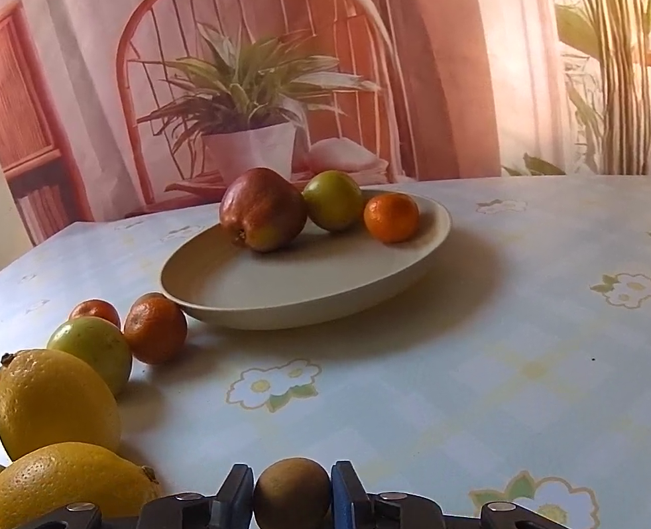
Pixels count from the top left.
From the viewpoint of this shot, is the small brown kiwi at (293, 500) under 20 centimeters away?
yes

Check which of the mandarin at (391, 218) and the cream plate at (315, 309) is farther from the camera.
the mandarin

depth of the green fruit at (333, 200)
37.3 centimeters

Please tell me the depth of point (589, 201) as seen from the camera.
38.4 centimeters

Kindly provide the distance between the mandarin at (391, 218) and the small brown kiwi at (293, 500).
24.5 centimeters

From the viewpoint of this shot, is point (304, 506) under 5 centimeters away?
no

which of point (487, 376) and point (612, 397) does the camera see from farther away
point (487, 376)

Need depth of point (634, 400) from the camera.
17.1 centimeters

